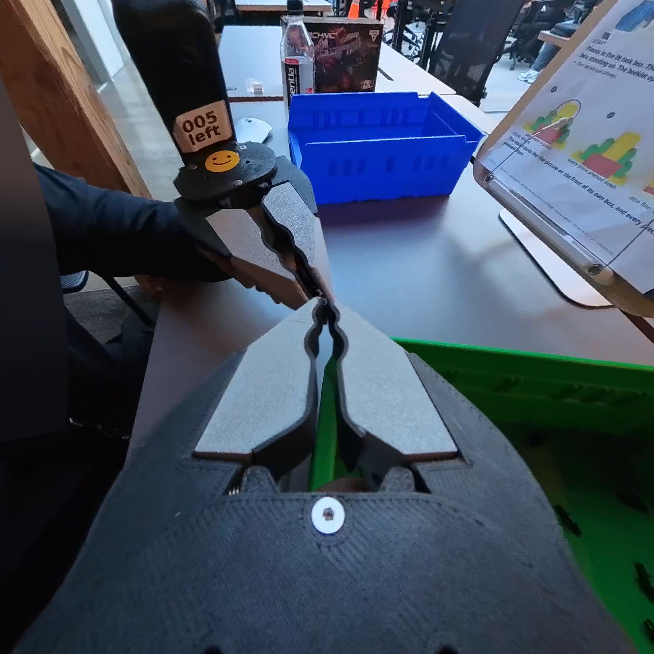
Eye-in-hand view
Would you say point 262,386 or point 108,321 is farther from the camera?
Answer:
Point 108,321.
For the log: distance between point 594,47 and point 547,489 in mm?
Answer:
491 millimeters.
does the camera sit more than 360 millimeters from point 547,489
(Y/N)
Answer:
N.
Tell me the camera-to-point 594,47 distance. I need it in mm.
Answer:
322 millimeters.
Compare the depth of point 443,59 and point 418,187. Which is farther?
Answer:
Point 443,59.
